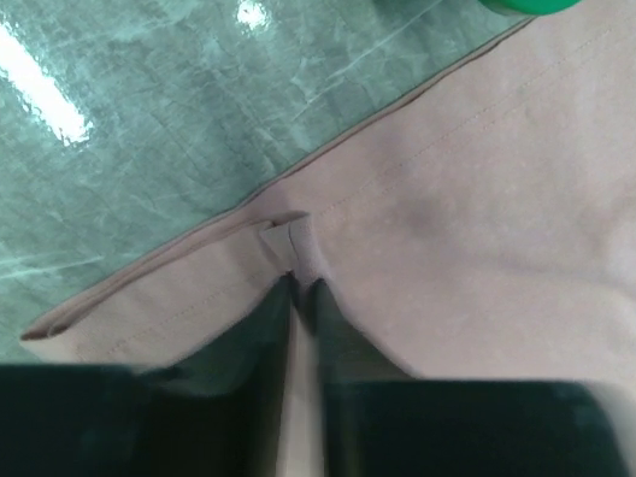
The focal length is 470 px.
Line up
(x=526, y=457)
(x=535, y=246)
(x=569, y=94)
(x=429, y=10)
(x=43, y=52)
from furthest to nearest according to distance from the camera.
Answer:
(x=535, y=246) → (x=569, y=94) → (x=429, y=10) → (x=43, y=52) → (x=526, y=457)

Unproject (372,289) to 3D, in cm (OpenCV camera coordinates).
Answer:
(2.3, 2.2, 20.0)

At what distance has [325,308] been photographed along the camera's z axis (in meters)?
0.115

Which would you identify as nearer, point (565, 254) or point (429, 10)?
point (429, 10)

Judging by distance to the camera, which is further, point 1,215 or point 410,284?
point 410,284

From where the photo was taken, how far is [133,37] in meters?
0.142

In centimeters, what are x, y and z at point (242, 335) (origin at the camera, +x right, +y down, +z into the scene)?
(-1.5, 2.0, 9.6)

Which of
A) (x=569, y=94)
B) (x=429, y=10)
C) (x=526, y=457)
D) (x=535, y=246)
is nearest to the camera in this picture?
(x=526, y=457)

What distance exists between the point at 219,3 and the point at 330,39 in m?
0.037

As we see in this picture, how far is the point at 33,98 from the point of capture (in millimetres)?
142

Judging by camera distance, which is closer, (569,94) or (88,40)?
(88,40)

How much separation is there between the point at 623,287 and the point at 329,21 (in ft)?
0.654

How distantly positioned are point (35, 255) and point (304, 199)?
95 millimetres

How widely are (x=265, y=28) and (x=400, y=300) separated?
0.122m

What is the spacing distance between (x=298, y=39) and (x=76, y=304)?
0.123 metres

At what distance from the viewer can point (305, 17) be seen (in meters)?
0.152

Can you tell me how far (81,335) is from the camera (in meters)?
0.177

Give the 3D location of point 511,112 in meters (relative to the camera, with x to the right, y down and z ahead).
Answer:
(0.076, -0.049, 0.182)

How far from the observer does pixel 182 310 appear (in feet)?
0.599

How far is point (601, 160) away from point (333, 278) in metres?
0.128

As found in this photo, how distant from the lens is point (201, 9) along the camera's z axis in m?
0.144

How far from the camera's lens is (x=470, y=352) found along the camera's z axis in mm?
229

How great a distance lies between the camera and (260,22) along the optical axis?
0.489 feet
